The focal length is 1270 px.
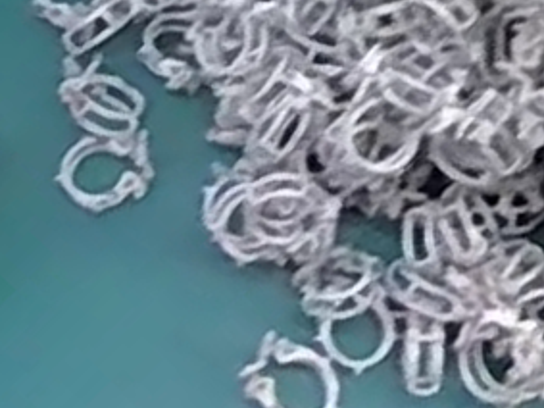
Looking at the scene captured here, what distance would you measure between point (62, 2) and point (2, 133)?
0.175 feet

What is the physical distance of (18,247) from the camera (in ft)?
1.418

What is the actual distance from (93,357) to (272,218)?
0.076 m

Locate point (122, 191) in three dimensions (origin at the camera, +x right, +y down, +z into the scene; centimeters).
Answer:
(-5.1, -0.4, 43.4)

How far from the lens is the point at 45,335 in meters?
0.425

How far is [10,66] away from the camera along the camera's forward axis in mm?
447

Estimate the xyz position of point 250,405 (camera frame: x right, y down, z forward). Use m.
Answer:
(-0.007, 0.064, 0.414)

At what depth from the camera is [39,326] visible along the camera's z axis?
16.75 inches

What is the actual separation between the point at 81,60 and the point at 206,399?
12.4 cm

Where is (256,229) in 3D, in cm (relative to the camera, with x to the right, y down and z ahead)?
(-0.5, 0.8, 41.5)

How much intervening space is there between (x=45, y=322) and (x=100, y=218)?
0.039 metres

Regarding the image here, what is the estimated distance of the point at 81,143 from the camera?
0.436 metres

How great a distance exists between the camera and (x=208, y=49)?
1.418 feet

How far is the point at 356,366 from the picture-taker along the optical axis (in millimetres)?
420

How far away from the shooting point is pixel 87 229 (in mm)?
434

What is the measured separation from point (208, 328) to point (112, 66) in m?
0.098

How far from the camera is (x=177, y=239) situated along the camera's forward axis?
0.431 meters
